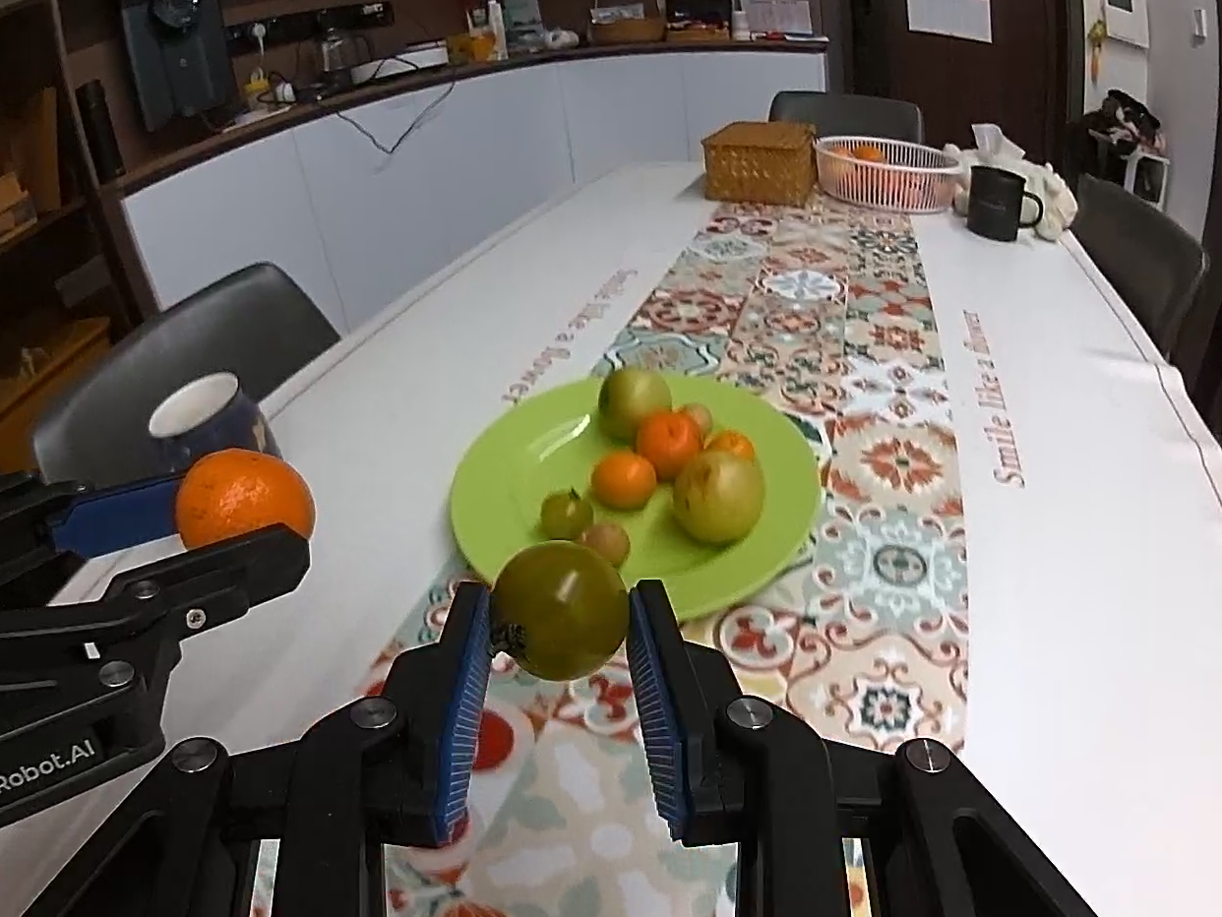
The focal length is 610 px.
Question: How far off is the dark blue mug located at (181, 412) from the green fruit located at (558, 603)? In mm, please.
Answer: approx. 404 mm

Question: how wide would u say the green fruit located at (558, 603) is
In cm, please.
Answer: approx. 2.6 cm

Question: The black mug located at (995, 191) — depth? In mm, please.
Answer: approx. 625 mm

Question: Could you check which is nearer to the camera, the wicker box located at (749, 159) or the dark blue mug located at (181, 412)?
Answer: the dark blue mug

